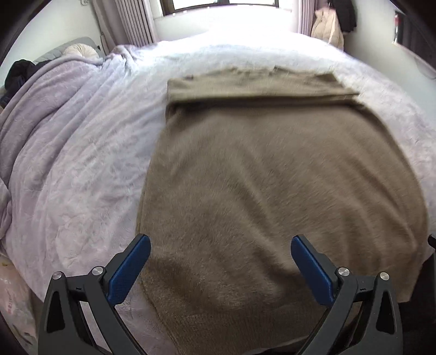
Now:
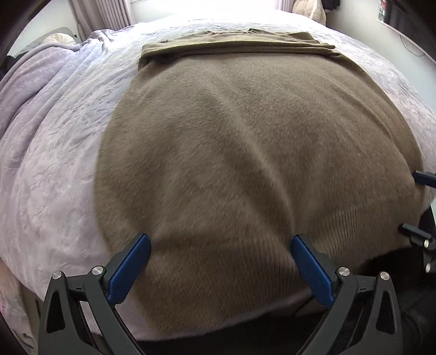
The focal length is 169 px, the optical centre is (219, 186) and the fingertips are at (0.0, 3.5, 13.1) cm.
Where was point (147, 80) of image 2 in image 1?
[177, 137]
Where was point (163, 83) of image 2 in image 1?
[195, 150]
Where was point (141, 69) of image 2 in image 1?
[169, 120]
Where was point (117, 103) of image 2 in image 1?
[148, 162]
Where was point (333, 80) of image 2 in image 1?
[356, 148]
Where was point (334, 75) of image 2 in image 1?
[357, 138]
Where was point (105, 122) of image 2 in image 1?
[137, 185]
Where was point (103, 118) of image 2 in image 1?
[135, 179]
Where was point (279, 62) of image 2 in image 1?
[307, 124]
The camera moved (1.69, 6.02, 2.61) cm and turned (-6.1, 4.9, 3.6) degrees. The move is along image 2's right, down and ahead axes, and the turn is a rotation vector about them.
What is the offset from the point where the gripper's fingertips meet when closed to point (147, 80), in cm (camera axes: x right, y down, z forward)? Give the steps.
Match in image 1: (177, 137)
Lens distortion: too large to triangulate
Depth ≈ 17.9 cm
Right of the camera ≈ -9.6 cm
Down from the camera ≈ -14.2 cm
From the fingertips = (right, down, depth) − fingertips = (-9.6, -14.2, 17.9) − (0.0, 3.5, 13.1) = (-9.6, -17.7, 4.8) cm
Between the fingers? no
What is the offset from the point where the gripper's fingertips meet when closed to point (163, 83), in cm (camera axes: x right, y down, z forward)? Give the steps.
Match in image 1: (195, 150)
Lens distortion: too large to triangulate
Depth ≈ 16.4 cm
Right of the camera ≈ -6.5 cm
Down from the camera ≈ -12.1 cm
From the fingertips = (right, down, depth) − fingertips = (-6.5, -12.1, 16.4) − (0.0, 3.5, 13.1) = (-6.5, -15.6, 3.3) cm
Between the fingers? no
